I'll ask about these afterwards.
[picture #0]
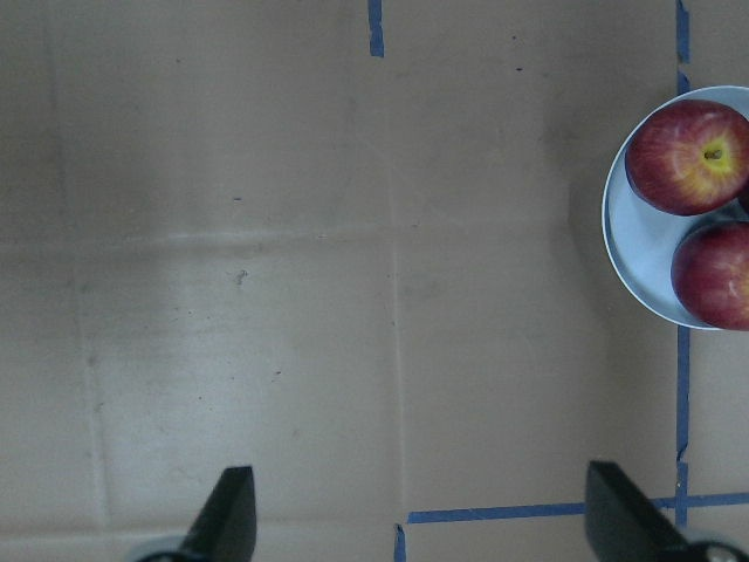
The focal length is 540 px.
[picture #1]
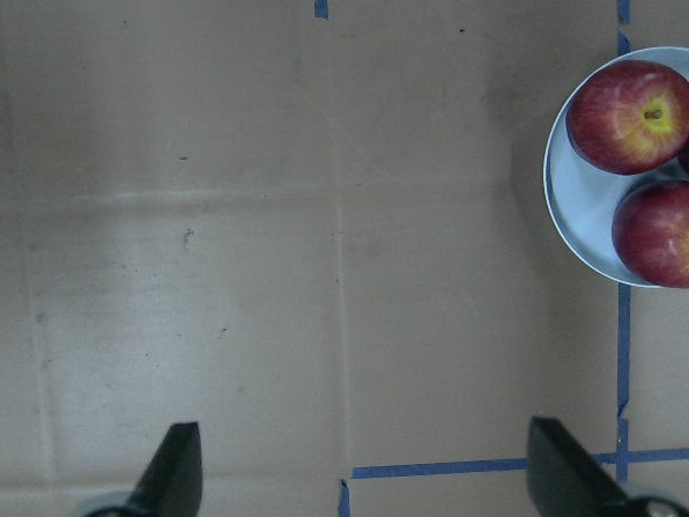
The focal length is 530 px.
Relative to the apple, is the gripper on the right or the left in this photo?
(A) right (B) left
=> (B)
